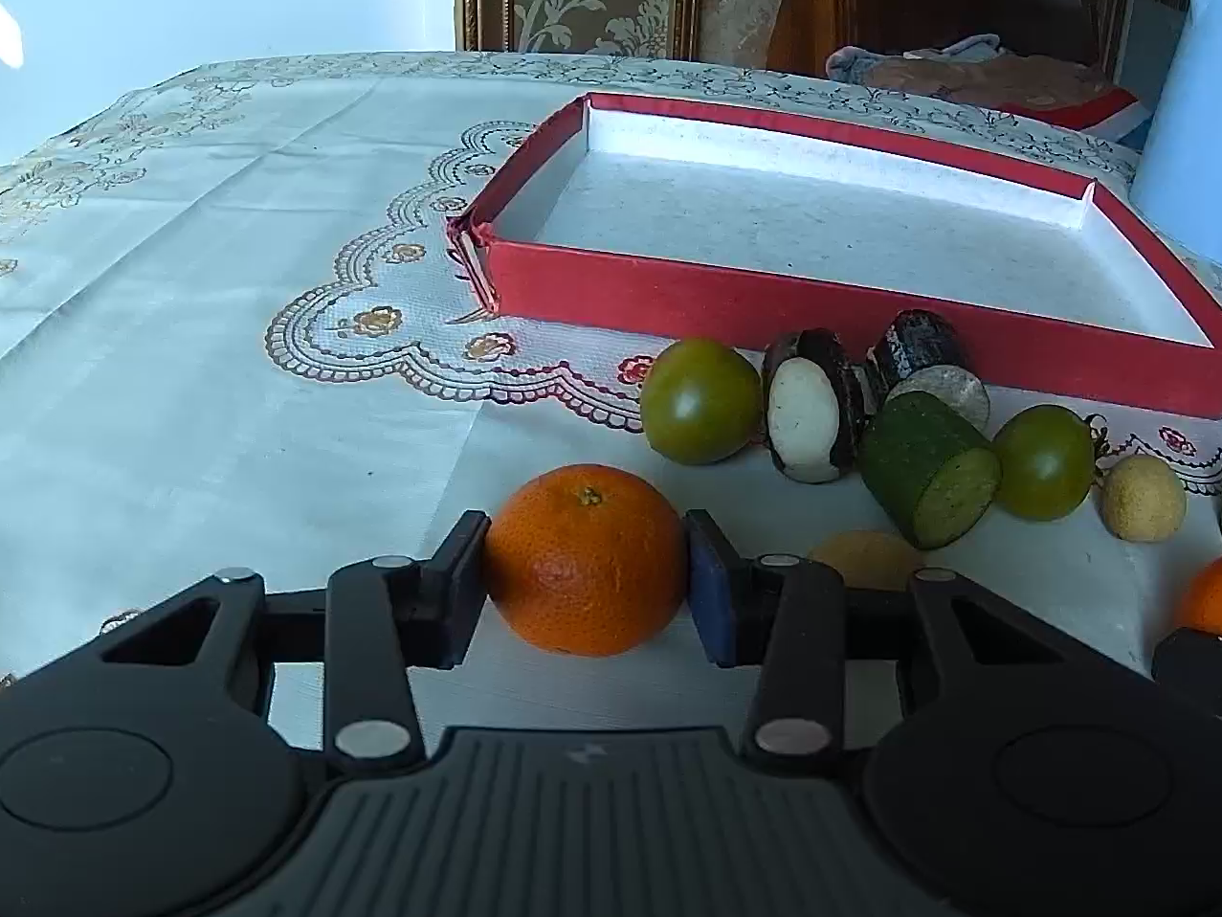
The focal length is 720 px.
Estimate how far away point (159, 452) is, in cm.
18.9
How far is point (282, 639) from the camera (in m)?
0.091
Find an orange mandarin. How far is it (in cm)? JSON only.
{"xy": [588, 544], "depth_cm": 12.7}
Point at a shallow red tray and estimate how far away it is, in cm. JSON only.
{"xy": [785, 304], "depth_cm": 22.3}
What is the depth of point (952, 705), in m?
0.061
